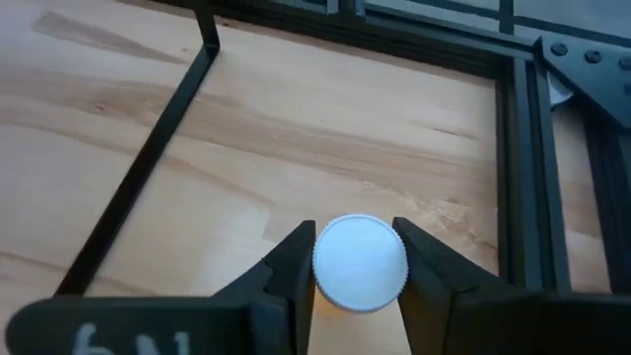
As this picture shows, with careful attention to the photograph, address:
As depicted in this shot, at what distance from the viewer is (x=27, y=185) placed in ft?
0.51

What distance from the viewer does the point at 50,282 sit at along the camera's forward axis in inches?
5.41

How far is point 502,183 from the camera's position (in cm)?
16.7

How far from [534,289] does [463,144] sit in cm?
8.2

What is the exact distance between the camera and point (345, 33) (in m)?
0.20

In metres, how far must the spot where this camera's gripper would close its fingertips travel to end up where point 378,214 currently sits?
0.05

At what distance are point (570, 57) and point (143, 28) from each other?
10.48 inches

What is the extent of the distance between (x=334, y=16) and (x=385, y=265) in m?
0.17

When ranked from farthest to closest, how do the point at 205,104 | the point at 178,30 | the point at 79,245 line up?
the point at 178,30 > the point at 205,104 > the point at 79,245

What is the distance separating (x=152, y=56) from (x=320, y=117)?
11.3 centimetres

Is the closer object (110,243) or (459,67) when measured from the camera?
(110,243)

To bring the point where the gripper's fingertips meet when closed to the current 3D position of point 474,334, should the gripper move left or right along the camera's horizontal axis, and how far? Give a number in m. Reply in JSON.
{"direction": "right", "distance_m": 0.017}

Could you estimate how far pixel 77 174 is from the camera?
0.16m

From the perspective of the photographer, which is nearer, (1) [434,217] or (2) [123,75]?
(1) [434,217]

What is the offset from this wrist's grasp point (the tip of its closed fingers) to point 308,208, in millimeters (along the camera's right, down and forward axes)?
(-16, -4, 49)

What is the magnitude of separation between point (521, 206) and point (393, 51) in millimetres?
119

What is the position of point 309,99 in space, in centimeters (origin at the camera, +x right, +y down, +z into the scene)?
(-0.6, -4.7, 18.9)

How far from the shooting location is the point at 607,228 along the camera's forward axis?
0.514ft

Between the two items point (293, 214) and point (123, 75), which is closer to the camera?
point (293, 214)

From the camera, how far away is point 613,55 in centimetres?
19.1

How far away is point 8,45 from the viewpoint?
195 millimetres

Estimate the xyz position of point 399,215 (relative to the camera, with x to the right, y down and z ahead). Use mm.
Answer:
(40, 18, 159)

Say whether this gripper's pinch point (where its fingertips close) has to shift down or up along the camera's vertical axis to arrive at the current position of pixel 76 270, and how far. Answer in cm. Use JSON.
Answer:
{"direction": "down", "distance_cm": 2.2}

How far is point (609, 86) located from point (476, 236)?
0.12 meters

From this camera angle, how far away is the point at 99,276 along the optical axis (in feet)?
0.46

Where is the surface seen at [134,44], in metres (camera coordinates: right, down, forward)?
(-0.117, -0.085, 0.201)

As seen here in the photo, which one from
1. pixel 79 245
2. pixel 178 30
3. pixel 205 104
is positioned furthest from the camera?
pixel 178 30
